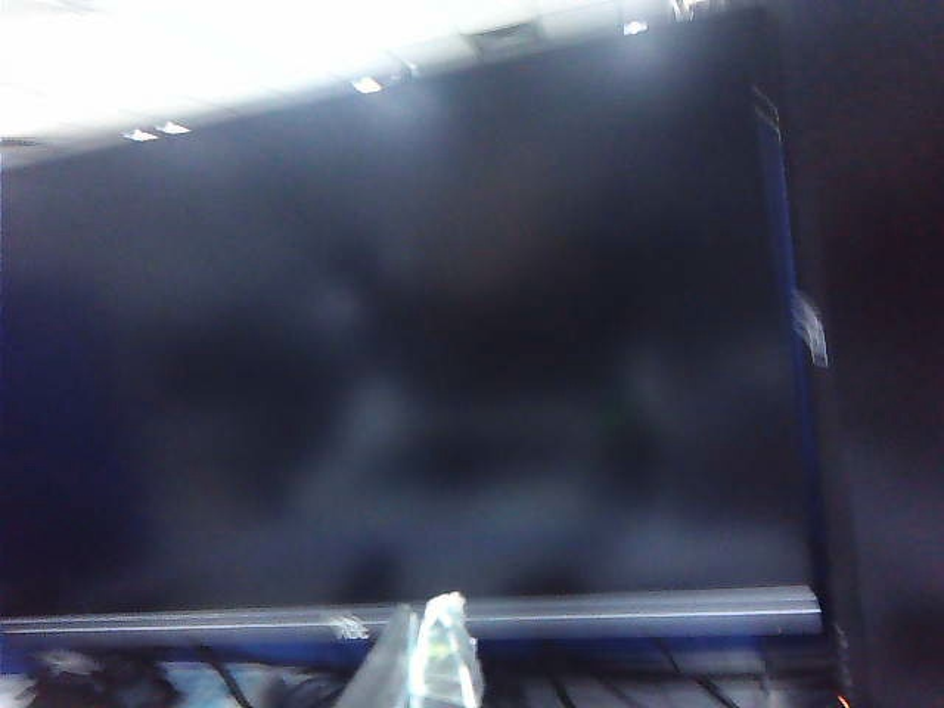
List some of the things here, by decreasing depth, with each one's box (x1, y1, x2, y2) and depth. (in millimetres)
1. black cable: [196, 646, 254, 708], 650 mm
2. large black monitor: [0, 21, 813, 618], 416 mm
3. clear plastic object: [792, 291, 829, 369], 385 mm

